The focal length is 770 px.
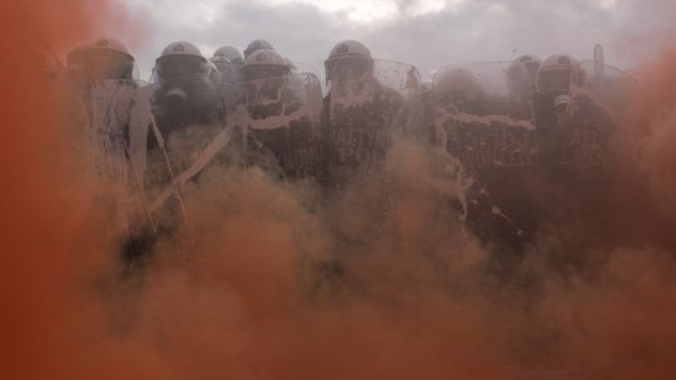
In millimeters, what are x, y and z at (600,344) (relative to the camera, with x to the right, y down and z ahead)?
(3521, 2066, 10488)

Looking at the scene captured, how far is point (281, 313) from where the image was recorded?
10649 millimetres

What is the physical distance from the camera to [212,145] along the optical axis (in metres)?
12.7

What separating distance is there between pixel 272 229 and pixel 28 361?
473cm

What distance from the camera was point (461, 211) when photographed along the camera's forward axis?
12633 millimetres

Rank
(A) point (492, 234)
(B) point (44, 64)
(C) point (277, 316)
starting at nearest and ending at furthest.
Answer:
(B) point (44, 64) < (C) point (277, 316) < (A) point (492, 234)

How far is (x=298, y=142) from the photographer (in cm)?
1281

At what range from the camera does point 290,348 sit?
10023mm

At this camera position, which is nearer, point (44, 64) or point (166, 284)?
point (44, 64)

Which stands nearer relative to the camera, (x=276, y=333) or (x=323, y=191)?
(x=276, y=333)

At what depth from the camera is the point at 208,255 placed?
1137 cm

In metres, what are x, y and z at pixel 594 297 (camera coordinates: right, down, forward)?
(3.72, 1.56, 11.36)

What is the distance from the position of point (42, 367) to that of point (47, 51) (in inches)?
140

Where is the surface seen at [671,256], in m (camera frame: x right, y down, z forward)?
(4.71, 0.94, 11.07)

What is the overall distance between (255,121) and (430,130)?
2.92m

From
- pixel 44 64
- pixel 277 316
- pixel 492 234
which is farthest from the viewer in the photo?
pixel 492 234

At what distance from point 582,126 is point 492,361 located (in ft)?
14.1

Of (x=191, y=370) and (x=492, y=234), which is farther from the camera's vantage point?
(x=492, y=234)

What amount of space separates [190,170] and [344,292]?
3214 millimetres

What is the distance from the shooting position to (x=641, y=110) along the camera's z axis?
1202 centimetres

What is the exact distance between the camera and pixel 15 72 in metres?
7.95

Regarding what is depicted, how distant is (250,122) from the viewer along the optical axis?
504 inches

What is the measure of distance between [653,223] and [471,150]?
298 cm
